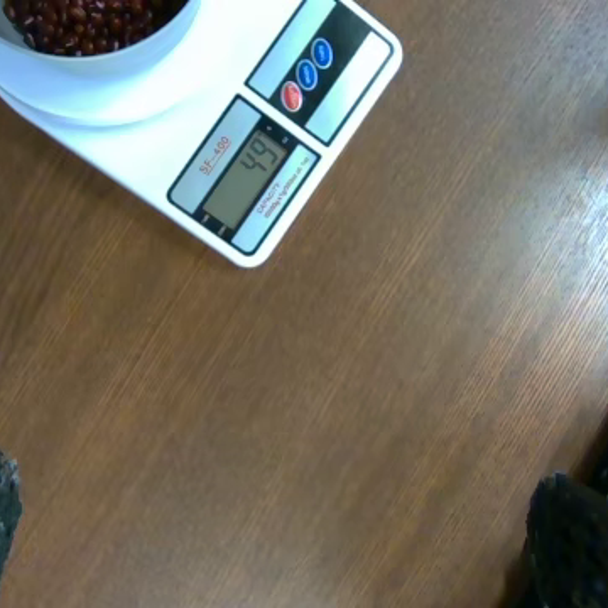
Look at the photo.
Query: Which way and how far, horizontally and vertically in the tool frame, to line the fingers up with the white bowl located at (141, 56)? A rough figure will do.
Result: Shift 6 cm to the left and 6 cm up.
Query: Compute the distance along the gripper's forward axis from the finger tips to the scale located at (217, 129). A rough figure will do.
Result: Looks like 23 cm.
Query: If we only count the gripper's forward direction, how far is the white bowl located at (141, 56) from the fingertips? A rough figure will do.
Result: 19 cm more.
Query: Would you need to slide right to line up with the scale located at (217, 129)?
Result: no
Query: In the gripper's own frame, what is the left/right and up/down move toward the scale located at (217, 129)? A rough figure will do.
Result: In the gripper frame, pointing the fingers straight at the scale located at (217, 129) calls for a shift of 3 cm to the left and 3 cm up.
